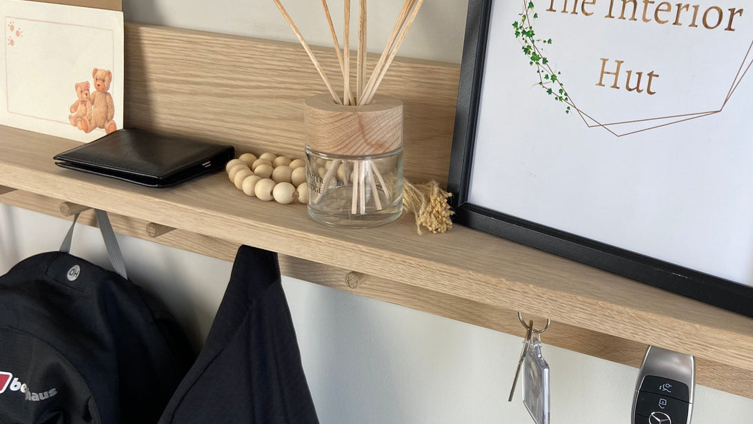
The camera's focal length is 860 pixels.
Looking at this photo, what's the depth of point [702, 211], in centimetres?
50.8cm or so.
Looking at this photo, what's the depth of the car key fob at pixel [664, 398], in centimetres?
57.1cm or so.
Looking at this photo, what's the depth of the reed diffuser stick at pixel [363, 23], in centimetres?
56.0cm or so.
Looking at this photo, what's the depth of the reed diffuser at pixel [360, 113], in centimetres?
56.0cm or so.
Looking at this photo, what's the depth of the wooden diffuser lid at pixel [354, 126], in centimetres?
56.0cm or so.
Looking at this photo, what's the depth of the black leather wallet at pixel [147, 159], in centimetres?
65.8cm or so.
